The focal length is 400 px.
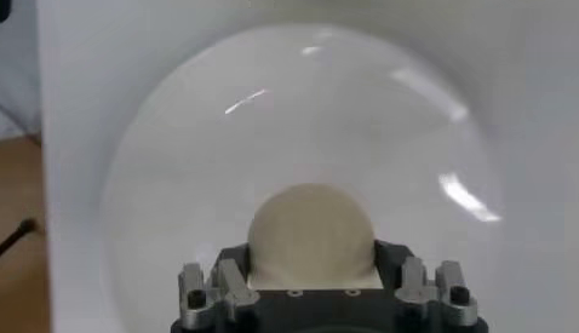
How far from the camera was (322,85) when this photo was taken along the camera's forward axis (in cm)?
31.2

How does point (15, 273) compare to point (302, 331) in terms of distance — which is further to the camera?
point (15, 273)

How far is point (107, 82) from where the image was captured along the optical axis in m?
0.30

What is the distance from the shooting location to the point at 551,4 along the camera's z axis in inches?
13.57

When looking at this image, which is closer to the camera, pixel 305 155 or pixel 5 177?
pixel 305 155

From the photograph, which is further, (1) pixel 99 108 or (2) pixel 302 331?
(1) pixel 99 108

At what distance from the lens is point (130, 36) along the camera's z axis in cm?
30.5

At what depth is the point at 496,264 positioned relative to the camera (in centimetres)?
35.2

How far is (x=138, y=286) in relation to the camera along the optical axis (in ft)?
0.99

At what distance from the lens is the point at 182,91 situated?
0.959 ft

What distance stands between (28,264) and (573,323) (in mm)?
1127

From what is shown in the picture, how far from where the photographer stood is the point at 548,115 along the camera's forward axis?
35.1 cm

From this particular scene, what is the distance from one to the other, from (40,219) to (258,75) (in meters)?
0.94

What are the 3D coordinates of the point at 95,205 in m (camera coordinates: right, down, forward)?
(-0.150, 0.030, 0.309)

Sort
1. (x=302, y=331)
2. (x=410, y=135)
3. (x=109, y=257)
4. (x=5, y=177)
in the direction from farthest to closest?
(x=5, y=177) > (x=410, y=135) > (x=109, y=257) > (x=302, y=331)

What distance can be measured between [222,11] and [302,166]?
13.7 cm

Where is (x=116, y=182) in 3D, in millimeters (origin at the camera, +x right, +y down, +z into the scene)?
(-125, 11, 291)

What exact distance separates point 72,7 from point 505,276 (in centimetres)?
42.5

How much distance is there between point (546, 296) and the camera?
36.5 cm

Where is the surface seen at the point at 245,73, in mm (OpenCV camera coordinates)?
(-33, -70, 300)

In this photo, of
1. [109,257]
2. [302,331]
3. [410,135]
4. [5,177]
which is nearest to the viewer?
[302,331]

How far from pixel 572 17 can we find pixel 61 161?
448 millimetres

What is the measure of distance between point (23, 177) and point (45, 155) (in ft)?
2.74
